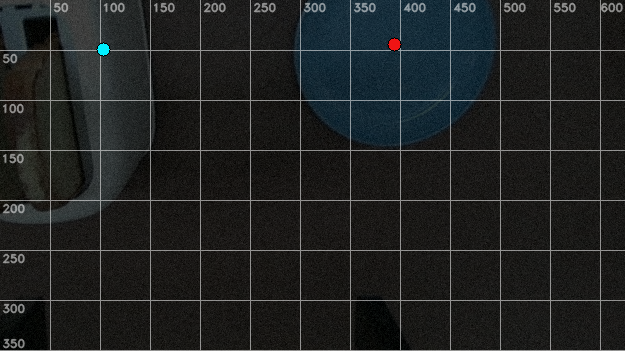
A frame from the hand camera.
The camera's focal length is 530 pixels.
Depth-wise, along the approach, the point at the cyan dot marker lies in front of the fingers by two hundred thirty-three millimetres.
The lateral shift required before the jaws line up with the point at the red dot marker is one hundred seventy-one millimetres to the right.
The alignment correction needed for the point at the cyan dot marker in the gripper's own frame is eighty-eight millimetres to the left and eighty-six millimetres up.
